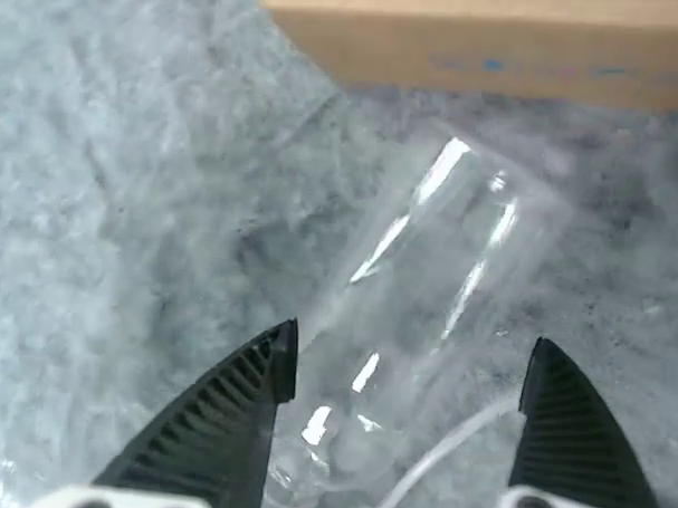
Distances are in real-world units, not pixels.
Estimate the distance that separates pixel <248, 318> and pixel <168, 304>. A rough figure will do. Answer in a sentence.
=> Pixel <168, 304> lies at a distance from pixel <248, 318> of about 3 cm.
What is the distance between the camera and pixel <168, 304>? A rough figure will do. Tell me briefly.
=> From the lens, pixel <168, 304> is about 18 cm away.
How much distance separates the camera from pixel <671, 90>? A rough figure will do. Tell me briefly.
=> The z-distance from the camera to pixel <671, 90> is 12 cm.
How far off is pixel <101, 438> from whoever took this picture? A rough figure will do. Tell me briefly.
=> The depth of pixel <101, 438> is 19 cm.
How far does the camera sit from pixel <248, 318>? A rough figure will do. Tell me briefly.
=> Pixel <248, 318> lies at roughly 17 cm from the camera.
In this picture, how far from the camera is pixel <7, 65>? A rough figure will do. Answer in a sentence.
=> From where the picture was taken, pixel <7, 65> is about 21 cm away.
Find the depth of pixel <344, 19>. A rough figure will do. Answer in a sentence.
=> The estimated depth of pixel <344, 19> from the camera is 11 cm.
